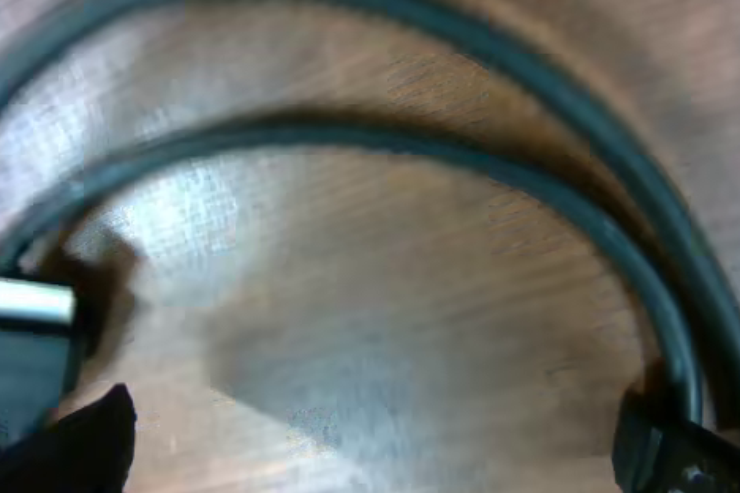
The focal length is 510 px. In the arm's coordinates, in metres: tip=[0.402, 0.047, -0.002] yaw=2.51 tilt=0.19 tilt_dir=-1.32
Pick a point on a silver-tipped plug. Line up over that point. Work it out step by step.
Silver-tipped plug: at (27, 304)
Where the gripper would land: (388, 393)
Offset right in the image ≈ -0.070 m
Offset up in the image ≈ 0.019 m
Image right, in the arm's axes = (cos(yaw), sin(yaw)) = (cos(2.51), sin(2.51)) = (-0.807, 0.590)
Image up, in the arm's axes = (-sin(yaw), cos(yaw)) = (-0.590, -0.807)
Move = offset right × image right + offset up × image up = -0.070 × (-0.807, 0.590) + 0.019 × (-0.590, -0.807) = (0.045, -0.057) m
Goal = tip + move = (0.402, 0.047) + (0.045, -0.057) = (0.447, -0.010) m
Distance to move = √(0.045² + (-0.057)²) = 0.073 m
Lined up already (within 0.02 m)? 0.073 ≥ 0.02, so no
